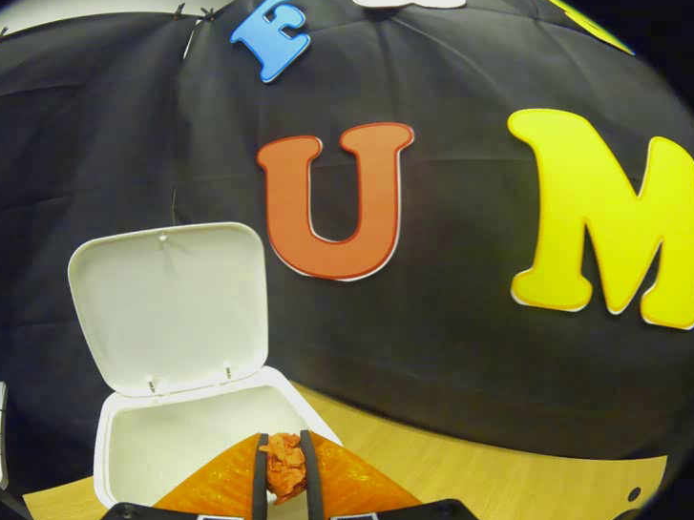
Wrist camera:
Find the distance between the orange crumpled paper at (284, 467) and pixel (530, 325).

~15.5 in

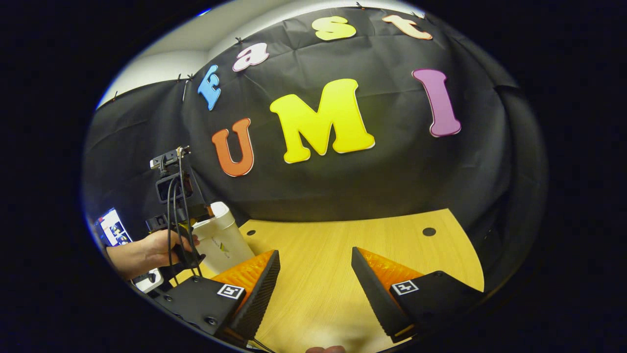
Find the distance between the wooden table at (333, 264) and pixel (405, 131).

~21.9 in

